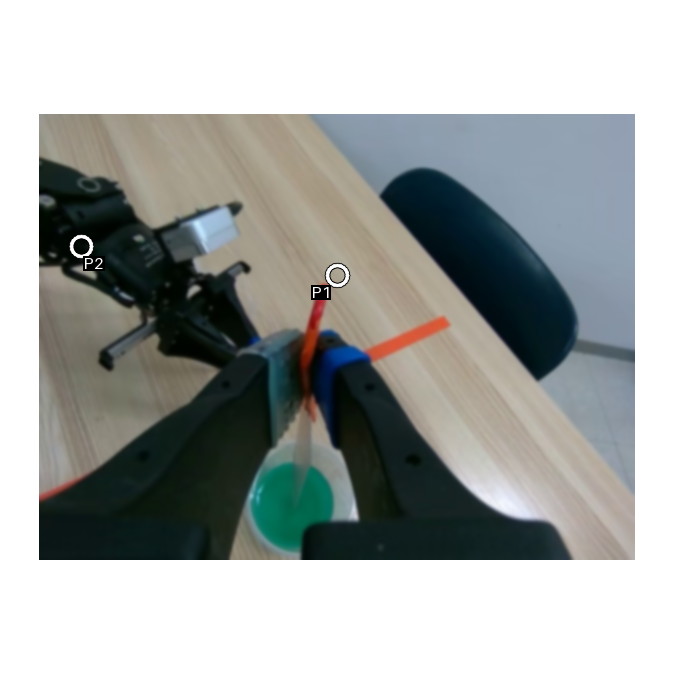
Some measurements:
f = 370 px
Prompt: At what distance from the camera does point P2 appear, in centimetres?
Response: 30.7 cm

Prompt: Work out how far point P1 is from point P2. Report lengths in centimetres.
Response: 33.3 cm

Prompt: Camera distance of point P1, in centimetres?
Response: 56.0 cm

